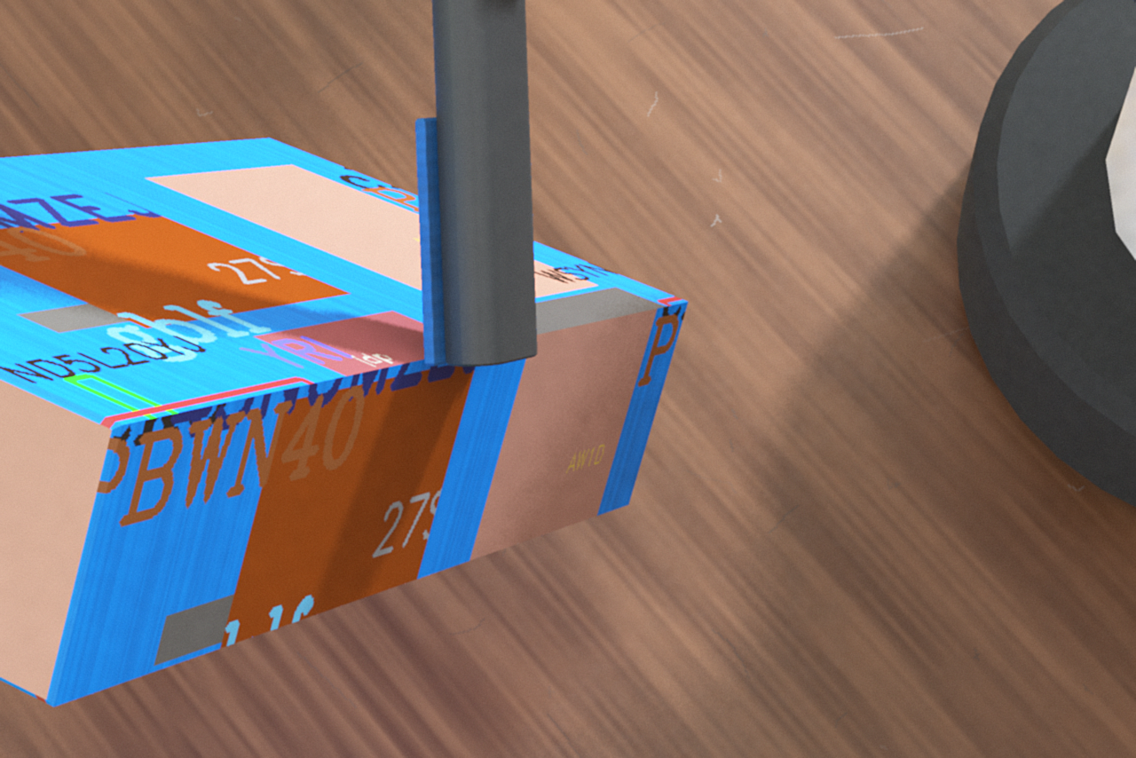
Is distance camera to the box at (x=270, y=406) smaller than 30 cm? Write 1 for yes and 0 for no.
0

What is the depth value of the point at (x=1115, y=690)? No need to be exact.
54 cm.

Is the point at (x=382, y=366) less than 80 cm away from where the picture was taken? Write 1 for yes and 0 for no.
1

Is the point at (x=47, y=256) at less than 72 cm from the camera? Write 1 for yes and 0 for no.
1

